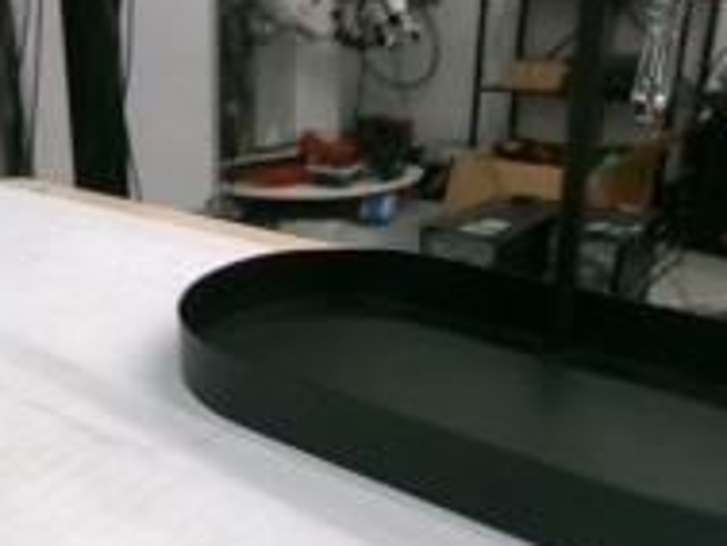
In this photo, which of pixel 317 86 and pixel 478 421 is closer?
pixel 478 421

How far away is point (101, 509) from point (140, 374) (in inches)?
4.16

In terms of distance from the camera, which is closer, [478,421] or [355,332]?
[478,421]

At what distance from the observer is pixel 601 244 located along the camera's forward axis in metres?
1.845

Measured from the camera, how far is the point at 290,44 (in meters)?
3.384

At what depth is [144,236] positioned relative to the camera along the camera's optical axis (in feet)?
1.923

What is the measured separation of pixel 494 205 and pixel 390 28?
1684mm

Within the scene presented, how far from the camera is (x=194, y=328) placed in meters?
0.394

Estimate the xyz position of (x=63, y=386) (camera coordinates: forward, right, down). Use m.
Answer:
(0.352, -0.132, 0.050)

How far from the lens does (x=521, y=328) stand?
1.372 feet

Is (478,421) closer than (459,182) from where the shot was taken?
Yes

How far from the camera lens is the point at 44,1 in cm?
202.4

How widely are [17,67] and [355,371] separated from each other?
80.74 inches

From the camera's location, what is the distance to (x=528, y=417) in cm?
34.7

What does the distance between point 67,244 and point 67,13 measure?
1.041m

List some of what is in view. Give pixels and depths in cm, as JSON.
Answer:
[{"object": "tray", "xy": [513, 401], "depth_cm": 35.9}]

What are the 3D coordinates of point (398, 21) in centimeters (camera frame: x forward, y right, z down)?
(343.1, 12.3, -99.7)

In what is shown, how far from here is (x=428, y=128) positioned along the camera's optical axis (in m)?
3.794
